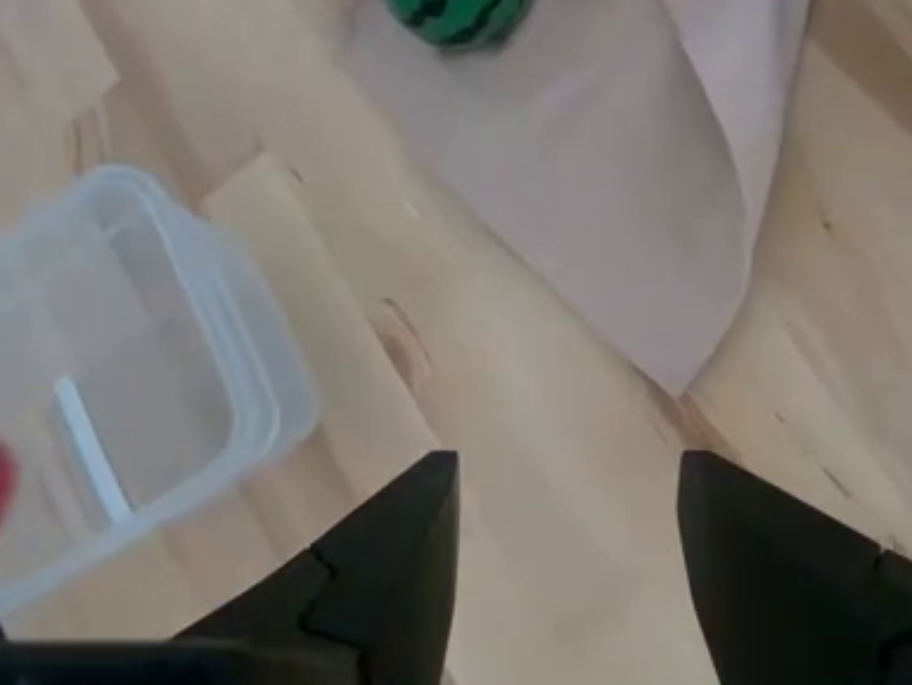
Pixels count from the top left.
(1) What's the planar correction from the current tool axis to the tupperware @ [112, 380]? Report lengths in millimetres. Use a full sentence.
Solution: The alignment correction needed for the tupperware @ [112, 380] in the tool frame is 200 millimetres to the left and 86 millimetres down.
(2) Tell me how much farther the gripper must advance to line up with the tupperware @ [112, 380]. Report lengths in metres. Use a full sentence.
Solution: In the gripper's forward direction, the gap from the tips to the tupperware @ [112, 380] measures 0.239 metres.
